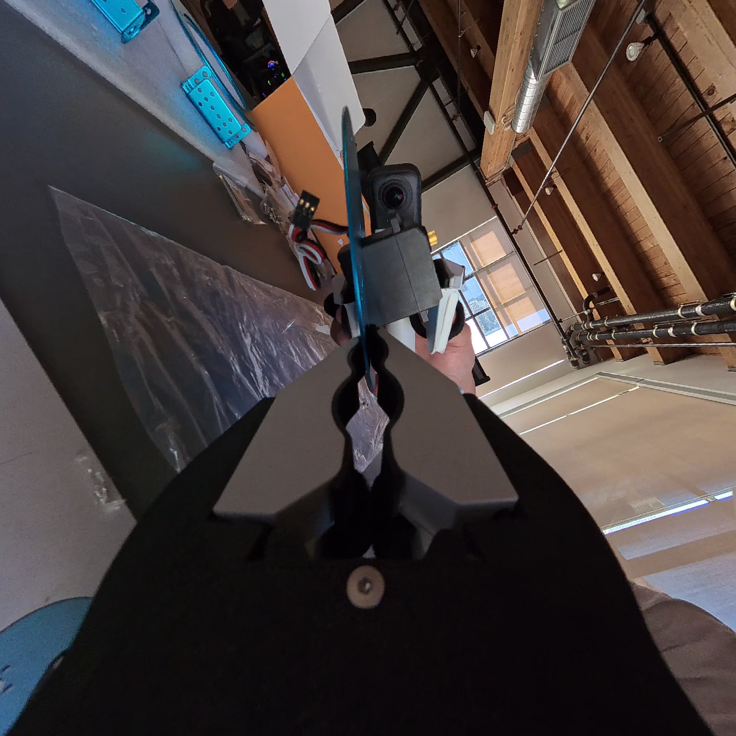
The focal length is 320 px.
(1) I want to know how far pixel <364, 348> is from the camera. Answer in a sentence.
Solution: Pixel <364, 348> appears at a camera distance of 12.5 centimeters.
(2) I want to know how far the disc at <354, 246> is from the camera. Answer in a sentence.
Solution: The disc at <354, 246> appears at a camera distance of 11.1 centimeters.
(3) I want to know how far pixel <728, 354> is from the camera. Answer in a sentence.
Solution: Pixel <728, 354> appears at a camera distance of 305.0 centimeters.
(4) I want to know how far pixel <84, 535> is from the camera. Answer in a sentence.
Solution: Pixel <84, 535> appears at a camera distance of 9.1 centimeters.
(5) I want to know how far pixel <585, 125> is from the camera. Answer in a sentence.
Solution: Pixel <585, 125> appears at a camera distance of 379.5 centimeters.
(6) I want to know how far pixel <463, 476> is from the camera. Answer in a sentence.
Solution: Pixel <463, 476> appears at a camera distance of 7.1 centimeters.
